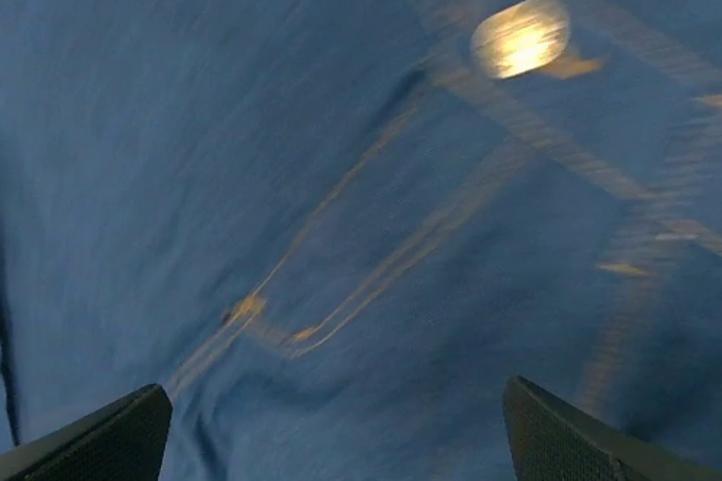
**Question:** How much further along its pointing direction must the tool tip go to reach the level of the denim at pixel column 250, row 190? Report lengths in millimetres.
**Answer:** Roughly 133 mm.

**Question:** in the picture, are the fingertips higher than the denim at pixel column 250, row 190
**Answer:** No.

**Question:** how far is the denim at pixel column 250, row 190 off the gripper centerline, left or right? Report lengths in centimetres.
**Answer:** 4.1 cm left.

